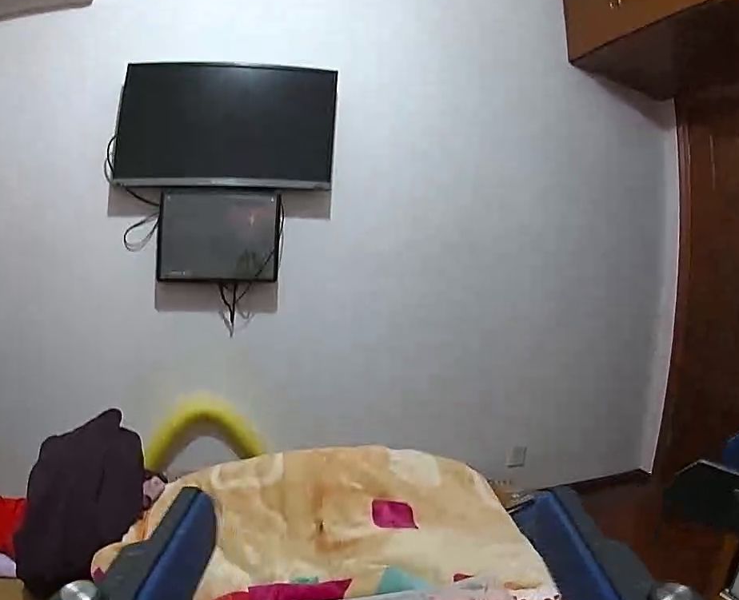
Prompt: Give me the range from the camera to the surface at [313, 135]. Measure in feet. Round it. Digits only.
Response: 5

Prompt: Where along the depth axis is the surface at [160, 138], counting from the camera, in feet? Round it. Digits only.
Response: 5

Prompt: Okay, the surface at [568, 450] versus the surface at [13, 39]: which one's closer to the camera?
Response: surface at [13, 39]

Prompt: Which is more close to camera, the surface at [536, 307] or the surface at [465, 498]?
Response: surface at [465, 498]

Prompt: what depth is the surface at [35, 558] at
Measure in feet. Round it. Digits only.
Response: 2

